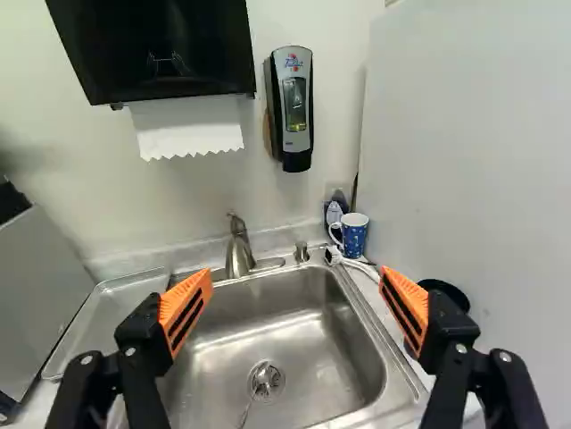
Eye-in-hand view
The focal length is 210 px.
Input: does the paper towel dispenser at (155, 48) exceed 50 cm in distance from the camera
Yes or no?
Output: no
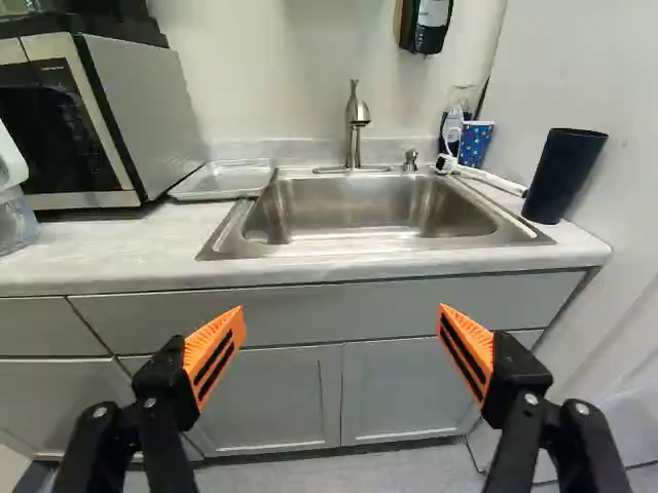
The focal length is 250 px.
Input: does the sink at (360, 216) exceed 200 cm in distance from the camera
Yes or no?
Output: no
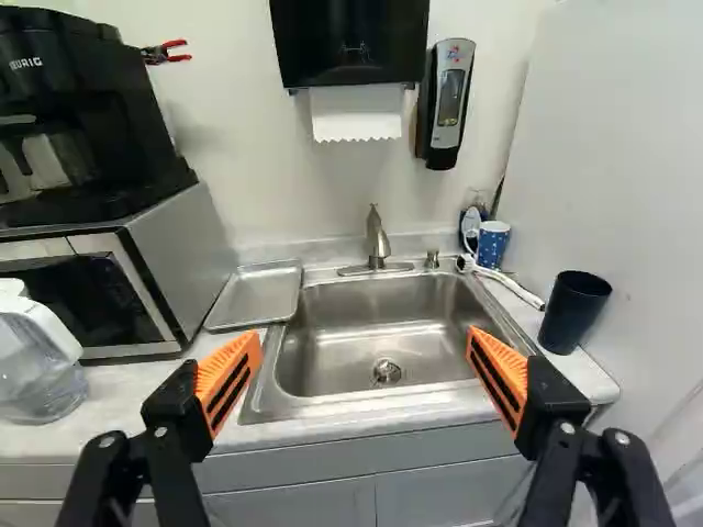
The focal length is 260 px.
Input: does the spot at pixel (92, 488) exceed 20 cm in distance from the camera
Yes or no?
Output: no
